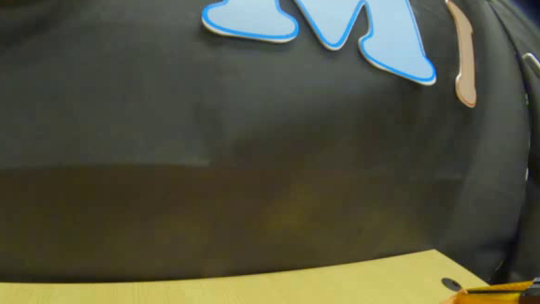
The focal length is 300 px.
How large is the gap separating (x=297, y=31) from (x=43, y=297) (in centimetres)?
52.0

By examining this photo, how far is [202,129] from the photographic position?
1.163 feet

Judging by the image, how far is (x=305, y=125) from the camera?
16.40 inches

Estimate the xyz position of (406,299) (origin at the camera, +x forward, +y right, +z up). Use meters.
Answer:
(0.401, 0.246, -0.238)

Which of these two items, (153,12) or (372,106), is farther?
(372,106)

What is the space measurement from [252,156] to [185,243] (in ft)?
0.512

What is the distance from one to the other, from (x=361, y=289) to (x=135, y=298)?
338 mm

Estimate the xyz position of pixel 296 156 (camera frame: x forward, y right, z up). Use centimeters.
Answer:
(41.3, 3.7, -0.6)

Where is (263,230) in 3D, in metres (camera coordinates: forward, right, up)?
(0.406, -0.006, -0.123)

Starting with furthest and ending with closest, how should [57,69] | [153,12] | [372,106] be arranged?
[372,106] → [153,12] → [57,69]

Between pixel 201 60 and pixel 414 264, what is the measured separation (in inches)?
22.35

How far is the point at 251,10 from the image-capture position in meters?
0.369

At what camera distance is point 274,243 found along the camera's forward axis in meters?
0.417

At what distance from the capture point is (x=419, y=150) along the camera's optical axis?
0.527 metres

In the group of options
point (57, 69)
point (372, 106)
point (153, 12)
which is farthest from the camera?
point (372, 106)

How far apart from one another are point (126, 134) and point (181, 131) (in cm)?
6.5

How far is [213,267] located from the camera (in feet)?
1.250

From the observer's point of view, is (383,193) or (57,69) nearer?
(57,69)

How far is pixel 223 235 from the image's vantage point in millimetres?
381

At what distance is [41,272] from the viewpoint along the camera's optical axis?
27.3 cm

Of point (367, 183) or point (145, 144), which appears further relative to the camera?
point (367, 183)

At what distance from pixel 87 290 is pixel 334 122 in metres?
0.422

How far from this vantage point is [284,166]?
1.332ft
